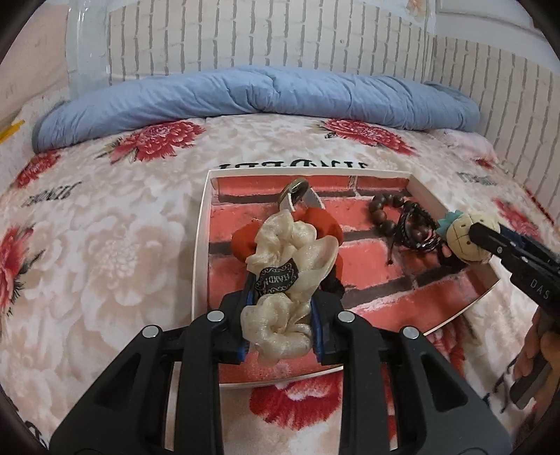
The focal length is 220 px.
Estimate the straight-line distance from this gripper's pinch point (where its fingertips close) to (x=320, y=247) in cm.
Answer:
4.3

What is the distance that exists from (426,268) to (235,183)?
0.259m

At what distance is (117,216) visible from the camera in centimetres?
23.0

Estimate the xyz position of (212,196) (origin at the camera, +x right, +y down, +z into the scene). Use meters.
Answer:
(-0.086, -0.033, 0.264)

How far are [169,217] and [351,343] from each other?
0.794 feet

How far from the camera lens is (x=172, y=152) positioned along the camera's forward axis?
1.247 ft

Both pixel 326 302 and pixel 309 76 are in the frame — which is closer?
pixel 326 302

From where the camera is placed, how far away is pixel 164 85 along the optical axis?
50.5 centimetres

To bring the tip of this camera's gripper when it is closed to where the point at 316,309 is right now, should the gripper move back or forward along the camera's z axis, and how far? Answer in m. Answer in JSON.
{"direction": "back", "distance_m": 0.046}

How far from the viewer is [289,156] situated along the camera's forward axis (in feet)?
1.226

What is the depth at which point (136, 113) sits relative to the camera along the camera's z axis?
0.483 m

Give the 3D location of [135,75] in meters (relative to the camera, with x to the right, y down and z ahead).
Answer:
(-0.703, -0.719, 0.687)

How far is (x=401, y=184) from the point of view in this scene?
329 mm

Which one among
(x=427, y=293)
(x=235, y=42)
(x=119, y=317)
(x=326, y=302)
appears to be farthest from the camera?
(x=235, y=42)

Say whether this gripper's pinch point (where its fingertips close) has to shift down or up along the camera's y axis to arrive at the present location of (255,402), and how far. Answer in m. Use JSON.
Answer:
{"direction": "down", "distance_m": 0.089}

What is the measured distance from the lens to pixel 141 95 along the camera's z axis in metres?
0.483

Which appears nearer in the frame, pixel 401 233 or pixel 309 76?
pixel 401 233

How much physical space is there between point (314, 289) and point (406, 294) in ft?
0.480

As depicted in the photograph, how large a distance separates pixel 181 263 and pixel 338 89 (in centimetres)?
69.3

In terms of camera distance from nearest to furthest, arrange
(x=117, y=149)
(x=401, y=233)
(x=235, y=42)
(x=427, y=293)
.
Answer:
(x=427, y=293) < (x=401, y=233) < (x=117, y=149) < (x=235, y=42)

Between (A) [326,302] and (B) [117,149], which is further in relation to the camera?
(B) [117,149]

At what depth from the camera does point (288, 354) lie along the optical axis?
0.245 ft

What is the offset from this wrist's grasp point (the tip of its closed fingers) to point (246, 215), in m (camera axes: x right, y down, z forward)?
(-0.038, -0.043, 0.118)

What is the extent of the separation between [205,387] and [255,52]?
1114 mm

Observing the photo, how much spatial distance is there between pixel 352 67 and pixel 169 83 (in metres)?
0.898

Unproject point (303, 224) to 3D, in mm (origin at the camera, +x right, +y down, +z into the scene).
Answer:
(13, 1, 117)

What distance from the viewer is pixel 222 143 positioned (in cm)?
41.2
